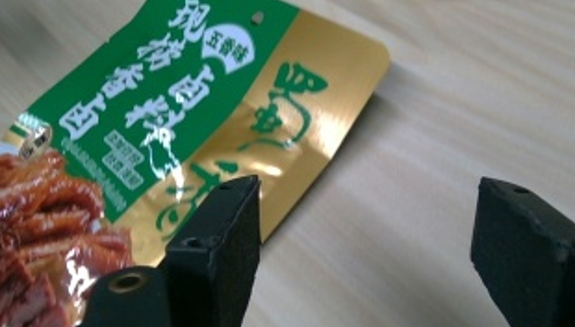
**Estimate the camera's range to the pouch at (186,119). Use cm.**
20.5 cm

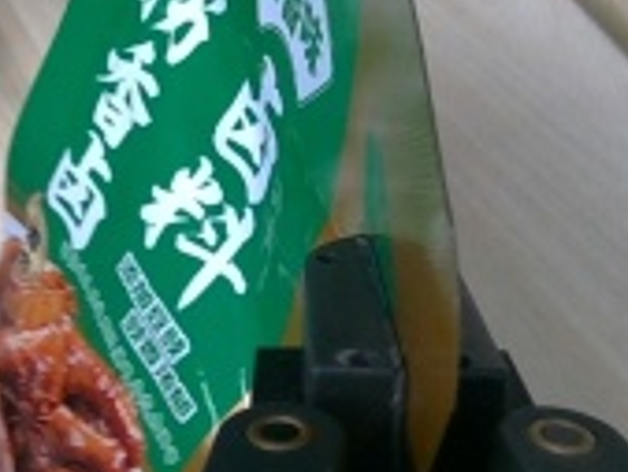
**Estimate the camera's range to the spot at (540,169). Use cm.**
22.7 cm

